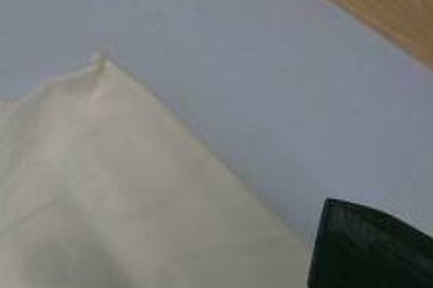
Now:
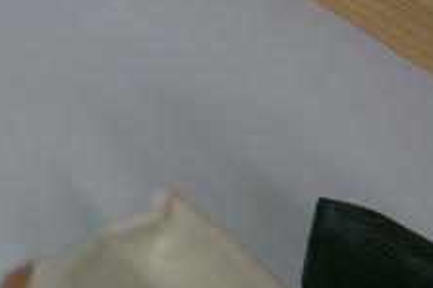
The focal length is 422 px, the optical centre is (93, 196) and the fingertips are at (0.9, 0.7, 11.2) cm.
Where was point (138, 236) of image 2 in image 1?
[78, 86]
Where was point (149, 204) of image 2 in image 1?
[87, 62]
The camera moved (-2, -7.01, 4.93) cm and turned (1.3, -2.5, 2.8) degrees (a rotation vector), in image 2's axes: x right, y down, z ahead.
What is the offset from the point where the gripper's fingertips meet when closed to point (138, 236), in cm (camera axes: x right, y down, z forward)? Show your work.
Same point in image 1: (78, 86)
Lens distortion: small
Corrected for the turn = (78, 86) rotated by (-1.3, 2.5, -2.8) degrees = (91, 97)
Parallax in y = 97 - 236 = -139 px
Pixels from centre = 97 - 196 = -99 px
Depth = (focal length * move down - pixels from centre * move ahead) / parallax = (422 * (-7.01) - (-99) * 4.93) / (-139) = (-2958.22 - (-488.07)) / (-139) = -2470.15 / (-139) = 17.8 cm
Right of the camera = (x - centre x) * depth / focal length = (138 - 93) * 17.8 / 422 = 1.9 cm
Down from the camera = (y - centre y) * depth / focal length = (236 - 196) * 17.8 / 422 = 1.7 cm
Offset = (right, down, depth) - fingertips = (1.9, 1.7, 17.8) - (0.9, 0.7, 11.2) = (1.0, 1.0, 6.6) cm
Between the fingers? no
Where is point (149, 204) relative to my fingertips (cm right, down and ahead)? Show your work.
Same point in image 1: (87, 62)
Lens distortion: small
Corrected for the turn = (87, 62) rotated by (-1.3, 2.5, -2.8) degrees = (99, 72)
Parallax in y = 72 - 204 = -132 px
Pixels from centre = 72 - 196 = -124 px
Depth = (focal length * move down - pixels from centre * move ahead) / parallax = (422 * (-7.01) - (-124) * 4.93) / (-132) = (-2958.22 - (-611.32)) / (-132) = -2346.9 / (-132) = 17.8 cm
Right of the camera = (x - centre x) * depth / focal length = (149 - 93) * 17.8 / 422 = 2.4 cm
Down from the camera = (y - centre y) * depth / focal length = (204 - 196) * 17.8 / 422 = 0.3 cm
Offset = (right, down, depth) - fingertips = (2.4, 0.3, 17.8) - (0.9, 0.7, 11.2) = (1.5, -0.4, 6.6) cm
Between the fingers? no
